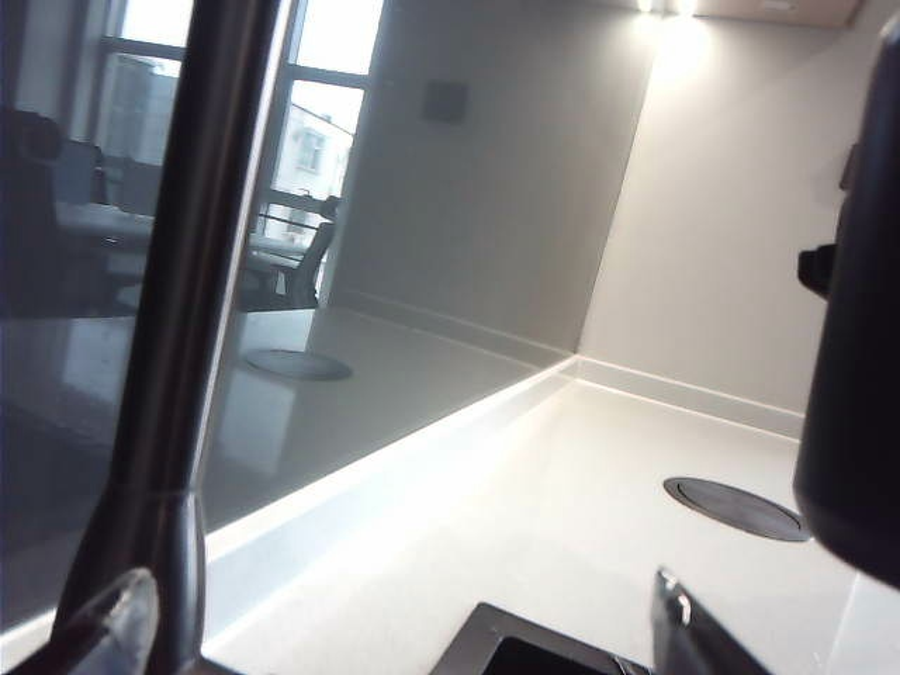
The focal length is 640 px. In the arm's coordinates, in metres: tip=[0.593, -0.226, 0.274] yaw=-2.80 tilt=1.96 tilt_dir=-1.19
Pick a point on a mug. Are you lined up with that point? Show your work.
Mug: pixel (861, 366)
Spot straight below the gripper: below the image
Offset right in the image ≈ 0.082 m
Offset up in the image ≈ 0.033 m
Image right, in the arm's axes = (cos(yaw), sin(yaw)) = (cos(-2.80), sin(-2.80)) = (-0.942, -0.335)
Image up, in the arm's axes = (-sin(yaw), cos(yaw)) = (0.335, -0.942)
Move = offset right × image right + offset up × image up = 0.082 × (-0.942, -0.335) + 0.033 × (0.335, -0.942) = (-0.066, -0.059) m
Target = tip + move = (0.593, -0.226) + (-0.066, -0.059) = (0.527, -0.285) m
Distance to move = √((-0.066)² + (-0.059)²) = 0.089 m
Lined up (within 0.02 m)? 0.089 ≥ 0.02, so no
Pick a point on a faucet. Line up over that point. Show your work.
Faucet: pixel (198, 281)
Spot straight below the gripper: below the image
Offset right in the image ≈ -0.066 m
Offset up in the image ≈ 0.082 m
Image right, in the arm's axes = (cos(yaw), sin(yaw)) = (cos(-2.80), sin(-2.80)) = (-0.942, -0.335)
Image up, in the arm's axes = (-sin(yaw), cos(yaw)) = (0.335, -0.942)
Move = offset right × image right + offset up × image up = -0.066 × (-0.942, -0.335) + 0.082 × (0.335, -0.942) = (0.090, -0.055) m
Target = tip + move = (0.593, -0.226) + (0.090, -0.055) = (0.683, -0.281) m
Distance to move = √(0.090² + (-0.055)²) = 0.105 m
Already lined up (within 0.02 m)? 0.105 ≥ 0.02, so no
